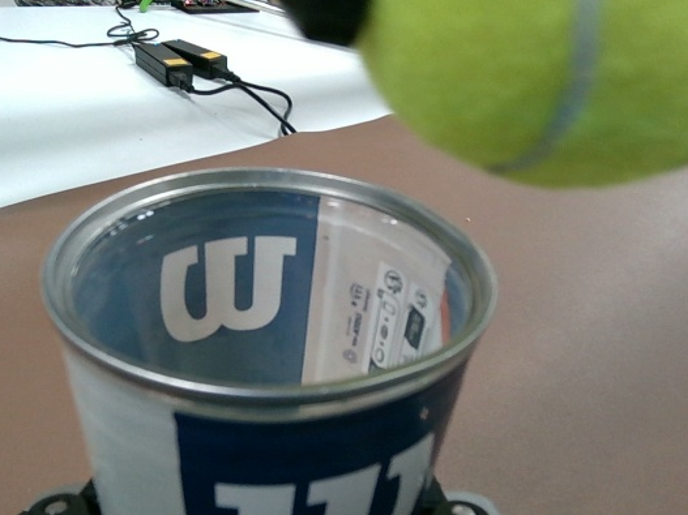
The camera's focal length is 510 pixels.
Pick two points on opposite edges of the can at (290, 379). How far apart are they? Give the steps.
Real size ~ 6.5 cm
Endpoints: (69, 379), (461, 379)
Size in the image = 461 - 69 = 392 px
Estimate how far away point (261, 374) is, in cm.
14.9
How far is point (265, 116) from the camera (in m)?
0.69
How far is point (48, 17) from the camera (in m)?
0.90
